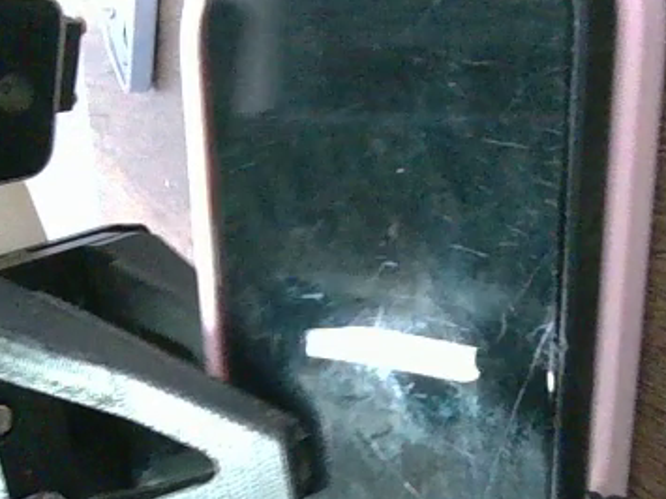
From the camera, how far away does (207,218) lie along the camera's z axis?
13.0 cm

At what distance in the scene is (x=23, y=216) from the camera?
7.23 inches

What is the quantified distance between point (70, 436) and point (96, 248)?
4.4cm

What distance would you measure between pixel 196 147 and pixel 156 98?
24.3 centimetres

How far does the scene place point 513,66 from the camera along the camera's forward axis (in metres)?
0.08

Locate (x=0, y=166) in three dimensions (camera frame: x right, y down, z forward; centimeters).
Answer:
(-7.4, -1.8, 16.0)

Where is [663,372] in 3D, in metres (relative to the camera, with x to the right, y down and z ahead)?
(0.043, 0.016, 0.095)

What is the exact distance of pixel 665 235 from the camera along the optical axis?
3.61 inches

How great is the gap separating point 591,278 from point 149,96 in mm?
324

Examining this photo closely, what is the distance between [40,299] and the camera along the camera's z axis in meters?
0.15

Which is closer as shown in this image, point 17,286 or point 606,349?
point 606,349

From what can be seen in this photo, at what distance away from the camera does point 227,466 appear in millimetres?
124

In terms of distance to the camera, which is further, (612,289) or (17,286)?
(17,286)

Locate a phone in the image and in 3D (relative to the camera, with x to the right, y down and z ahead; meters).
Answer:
(413, 239), at (0.011, -0.001, 0.098)

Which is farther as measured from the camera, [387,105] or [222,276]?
[222,276]

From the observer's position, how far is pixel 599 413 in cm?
8.8

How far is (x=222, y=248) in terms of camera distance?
0.422ft

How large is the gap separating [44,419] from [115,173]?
1.279 feet
